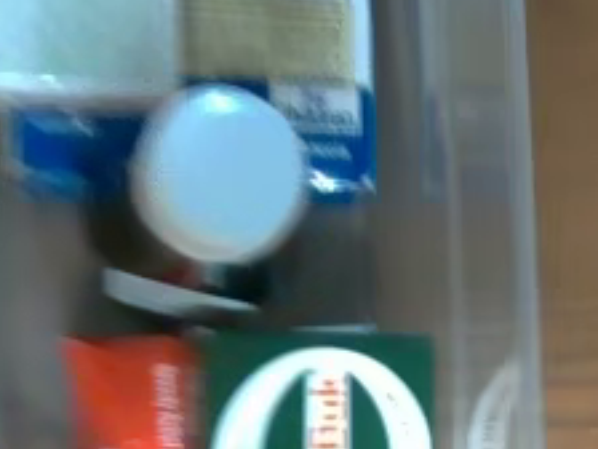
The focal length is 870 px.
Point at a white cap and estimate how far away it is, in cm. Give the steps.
Pixel: (217, 169)
Opposite edges: (182, 254), (259, 99)
Apparent span = √((259 - 182)² + (254 - 99)²) = 173 px
True span ≈ 3.1 cm
Depth = focal length · true span / apparent span = 870 · 3.1 / 173 = 15.6 cm
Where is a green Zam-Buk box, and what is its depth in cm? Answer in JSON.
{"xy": [319, 399], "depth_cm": 22.6}
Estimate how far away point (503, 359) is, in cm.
29.2
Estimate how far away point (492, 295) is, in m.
0.292
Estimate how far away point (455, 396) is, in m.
0.288
